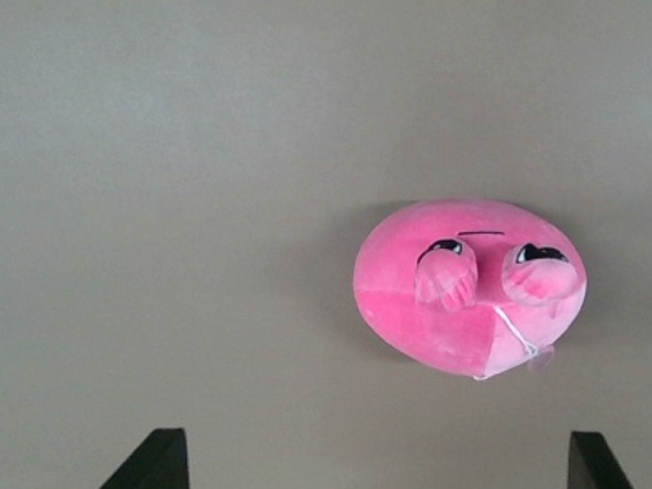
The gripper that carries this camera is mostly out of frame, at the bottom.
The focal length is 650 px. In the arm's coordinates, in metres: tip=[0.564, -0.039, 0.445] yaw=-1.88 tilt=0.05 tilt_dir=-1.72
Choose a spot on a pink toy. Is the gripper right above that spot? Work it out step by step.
Pink toy: pixel (469, 291)
Where the gripper would land: (384, 270)
Gap right in the picture ≈ 0.059 m
Gap up in the picture ≈ -0.006 m
Picture right, in the arm's axes = (cos(yaw), sin(yaw)) = (cos(-1.88), sin(-1.88)) = (-0.304, -0.953)
Picture up, in the arm's axes = (-sin(yaw), cos(yaw)) = (0.953, -0.304)
Move = gap right × picture right + gap up × picture up = 0.059 × (-0.304, -0.953) + (-0.006) × (0.953, -0.304) = (-0.024, -0.054) m
Goal = tip + move = (0.564, -0.039) + (-0.024, -0.054) = (0.540, -0.093) m
Distance to move = √((-0.024)² + (-0.054)²) = 0.059 m
Lined up (within 0.02 m)? 0.059 ≥ 0.02, so no
